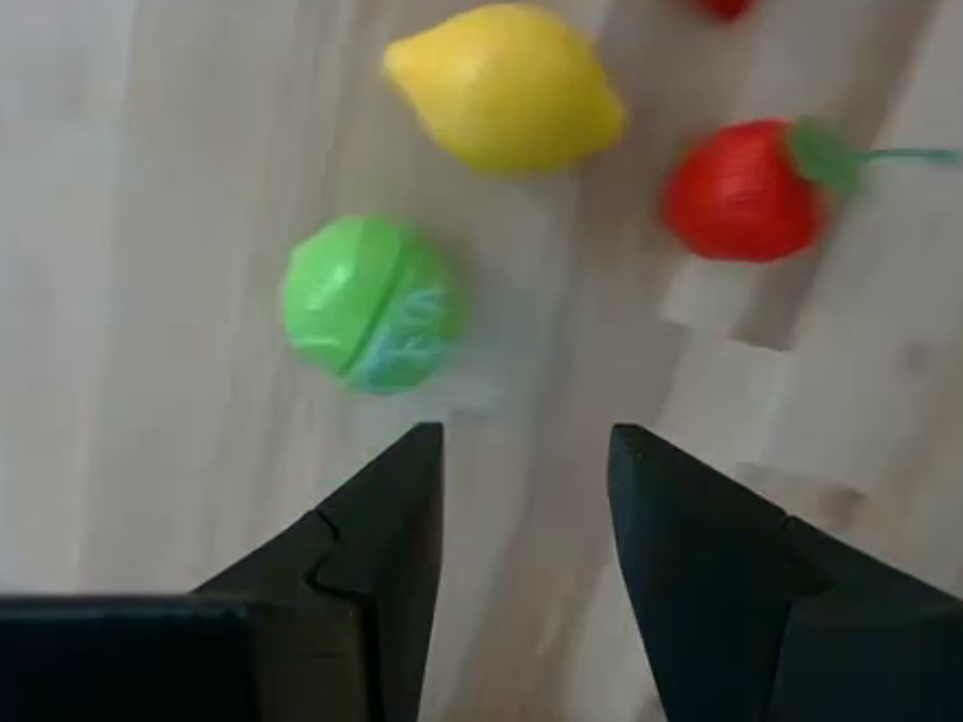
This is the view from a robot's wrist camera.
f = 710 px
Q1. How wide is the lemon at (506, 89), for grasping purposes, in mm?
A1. About 46 millimeters, judging by the image.

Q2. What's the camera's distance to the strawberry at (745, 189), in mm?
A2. I'd say 179 millimeters.

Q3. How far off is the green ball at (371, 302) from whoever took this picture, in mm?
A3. The green ball at (371, 302) sits about 184 millimeters away.

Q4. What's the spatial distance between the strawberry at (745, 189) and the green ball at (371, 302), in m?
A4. I get 0.100 meters.

